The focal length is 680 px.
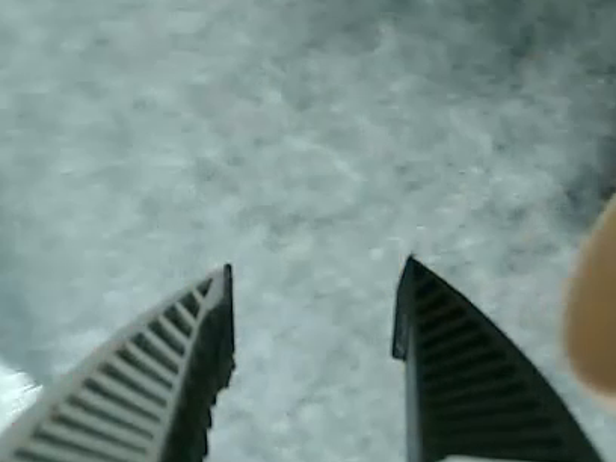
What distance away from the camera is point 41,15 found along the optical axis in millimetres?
199

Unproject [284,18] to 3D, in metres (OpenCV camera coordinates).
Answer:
(-0.006, -0.056, 0.177)

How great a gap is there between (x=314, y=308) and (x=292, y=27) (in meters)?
0.08

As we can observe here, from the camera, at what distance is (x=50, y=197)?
213 millimetres

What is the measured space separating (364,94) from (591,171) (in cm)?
6.1

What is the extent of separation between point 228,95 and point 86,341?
97mm

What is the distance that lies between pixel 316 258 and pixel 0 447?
124 mm

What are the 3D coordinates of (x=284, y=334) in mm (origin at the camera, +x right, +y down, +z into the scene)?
(-7, 31, 212)

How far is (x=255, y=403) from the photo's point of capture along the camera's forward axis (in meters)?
0.22

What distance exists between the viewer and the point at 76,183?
209mm

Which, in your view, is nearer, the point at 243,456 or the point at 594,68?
the point at 594,68

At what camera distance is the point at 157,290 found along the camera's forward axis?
0.701ft

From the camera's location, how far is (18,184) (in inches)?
8.54

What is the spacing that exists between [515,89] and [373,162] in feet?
0.13

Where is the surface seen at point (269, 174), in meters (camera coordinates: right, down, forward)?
(-0.011, -0.016, 0.194)

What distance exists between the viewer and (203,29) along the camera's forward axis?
184mm

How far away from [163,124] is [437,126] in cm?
7.8

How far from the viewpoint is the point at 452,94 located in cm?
17.5

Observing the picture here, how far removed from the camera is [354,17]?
0.17 meters
